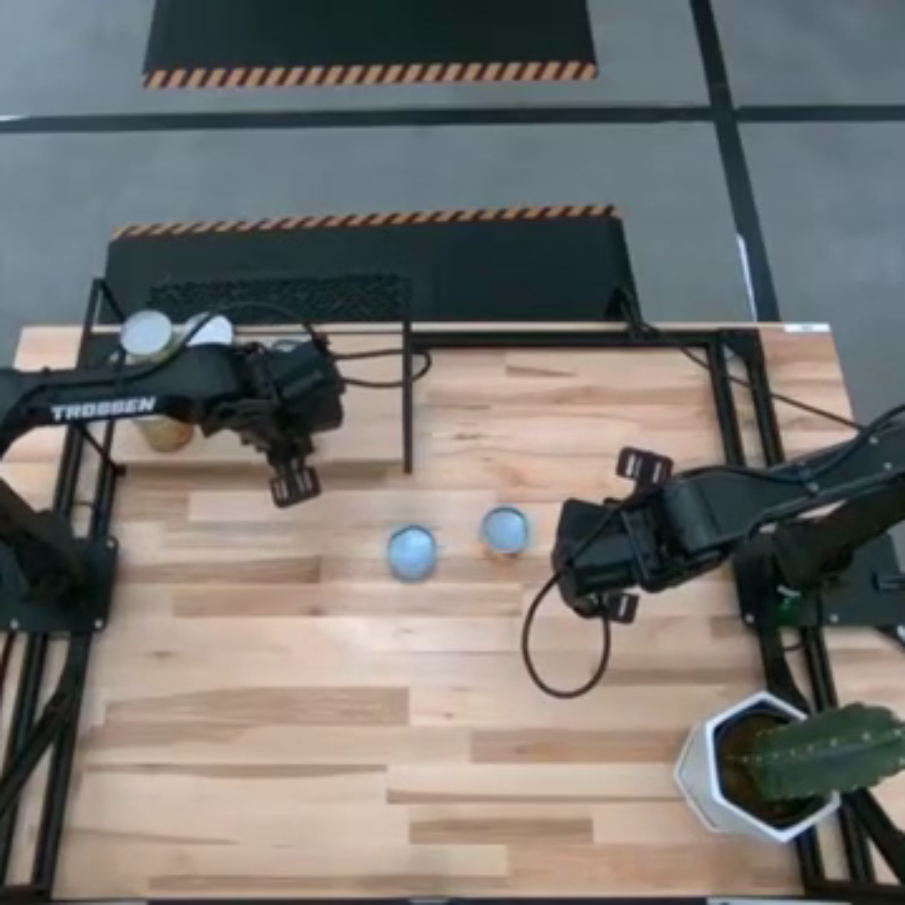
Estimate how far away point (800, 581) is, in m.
0.896
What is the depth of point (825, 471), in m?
0.652
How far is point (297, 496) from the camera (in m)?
0.916
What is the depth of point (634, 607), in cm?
83.8
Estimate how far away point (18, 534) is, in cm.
84.2
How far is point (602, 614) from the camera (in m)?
0.832
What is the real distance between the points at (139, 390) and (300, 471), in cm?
23.7
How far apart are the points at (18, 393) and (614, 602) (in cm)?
60.2
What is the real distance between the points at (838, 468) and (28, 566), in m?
0.815
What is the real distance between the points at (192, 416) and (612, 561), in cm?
41.4
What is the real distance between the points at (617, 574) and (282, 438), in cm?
40.1
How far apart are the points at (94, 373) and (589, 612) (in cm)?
53.8
